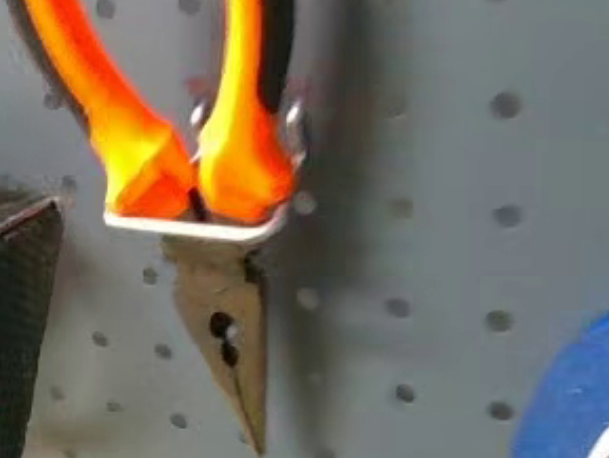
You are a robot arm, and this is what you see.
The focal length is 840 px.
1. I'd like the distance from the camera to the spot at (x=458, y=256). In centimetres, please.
17.9
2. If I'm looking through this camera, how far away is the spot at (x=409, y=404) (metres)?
0.202
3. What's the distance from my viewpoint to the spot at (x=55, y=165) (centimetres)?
22.1
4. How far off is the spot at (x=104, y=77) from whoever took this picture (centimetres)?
16.0
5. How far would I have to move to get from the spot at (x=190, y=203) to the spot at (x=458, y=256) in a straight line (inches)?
2.3
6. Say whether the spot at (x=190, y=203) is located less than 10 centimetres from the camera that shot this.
No
